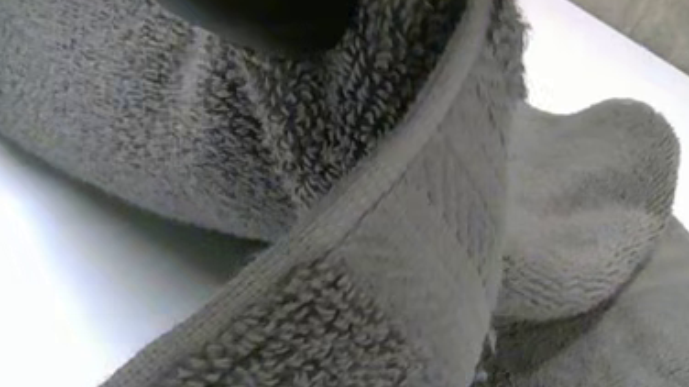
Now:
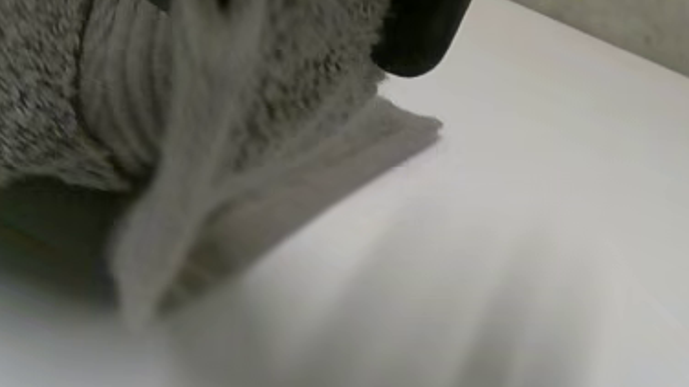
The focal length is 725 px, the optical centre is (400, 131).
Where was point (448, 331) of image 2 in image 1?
out of view
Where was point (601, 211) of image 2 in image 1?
out of view
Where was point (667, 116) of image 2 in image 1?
out of view
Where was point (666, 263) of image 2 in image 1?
out of view
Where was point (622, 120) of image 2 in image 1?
out of view
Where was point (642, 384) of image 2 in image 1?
out of view
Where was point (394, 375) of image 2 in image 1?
out of view
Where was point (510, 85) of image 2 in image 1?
out of view
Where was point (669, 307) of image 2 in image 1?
out of view
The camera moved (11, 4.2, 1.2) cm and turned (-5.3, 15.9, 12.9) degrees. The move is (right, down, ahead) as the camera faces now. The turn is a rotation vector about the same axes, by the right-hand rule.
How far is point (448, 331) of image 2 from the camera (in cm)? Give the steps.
In image 1: out of view, so can't triangulate
Depth by eye ≈ 31.5 cm
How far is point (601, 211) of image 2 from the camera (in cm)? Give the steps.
In image 1: out of view, so can't triangulate
Depth by eye ≈ 42.2 cm
